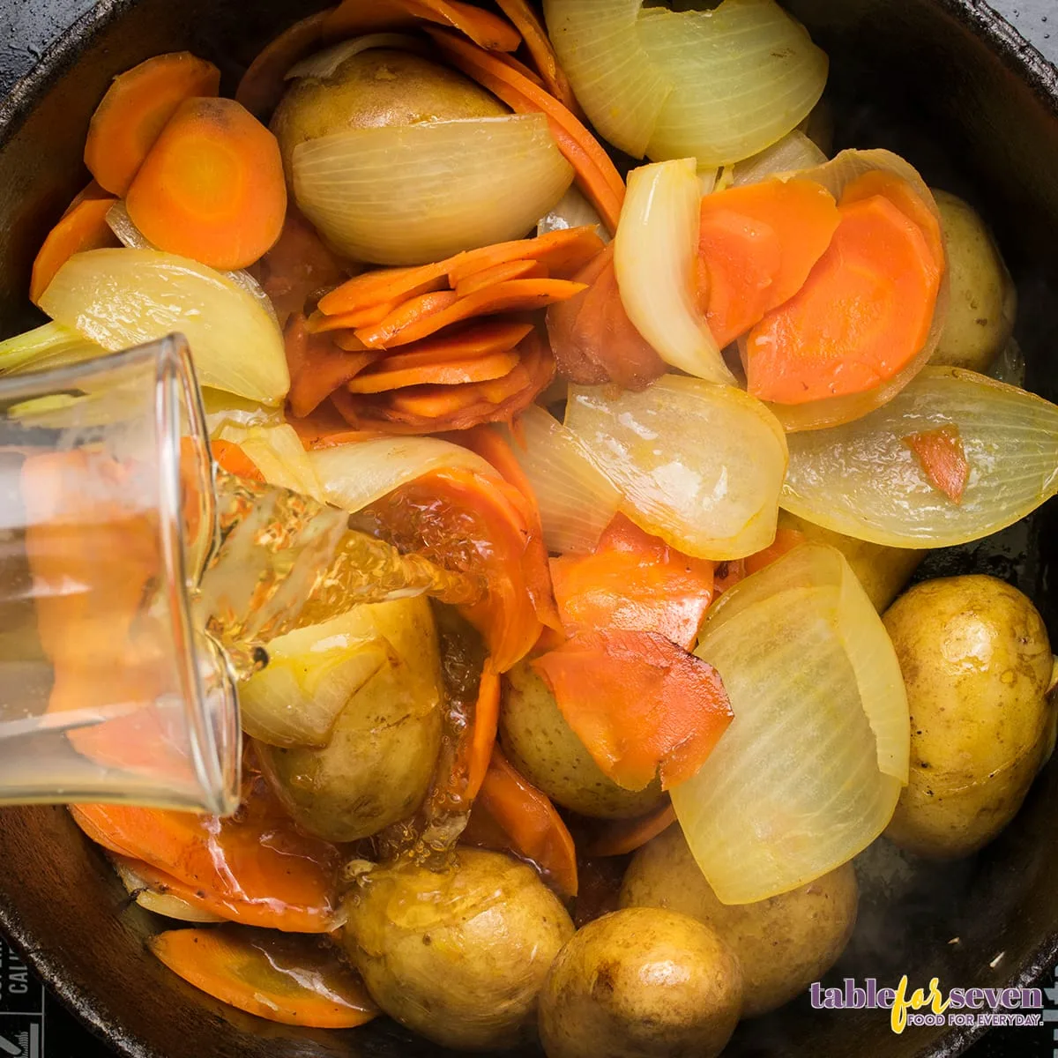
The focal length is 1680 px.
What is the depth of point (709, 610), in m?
0.305
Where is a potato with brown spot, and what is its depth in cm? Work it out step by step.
Location: (756, 926)
Edges: (629, 868), (839, 956)
Apparent span = sqrt((839 - 629)^2 + (956 - 868)^2) = 228 px
Physical span ≈ 4.0 cm
Distance from the camera = focal length * physical span / apparent span = 1680 * 4.0 / 228 = 29.5 cm
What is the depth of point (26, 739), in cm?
24.2
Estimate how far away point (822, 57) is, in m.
0.308
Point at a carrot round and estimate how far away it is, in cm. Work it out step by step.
Location: (268, 974)
Edges: (149, 941), (377, 1009)
Apparent span = sqrt((377 - 149)^2 + (1009 - 941)^2) = 238 px
Physical span ≈ 4.4 cm
Distance from the camera = focal length * physical span / apparent span = 1680 * 4.4 / 238 = 31.1 cm
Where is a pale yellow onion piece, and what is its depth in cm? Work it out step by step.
Location: (795, 732)
Edges: (771, 894), (821, 545)
Apparent span = sqrt((821 - 771)^2 + (894 - 545)^2) = 353 px
Physical span ≈ 6.2 cm
Distance from the camera = focal length * physical span / apparent span = 1680 * 6.2 / 353 = 29.5 cm
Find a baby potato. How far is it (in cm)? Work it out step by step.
Location: (969, 711)
Edges: (958, 855), (978, 576)
Apparent span = sqrt((978 - 958)^2 + (855 - 576)^2) = 280 px
Physical span ≈ 4.9 cm
Distance from the camera = focal length * physical span / apparent span = 1680 * 4.9 / 280 = 29.4 cm
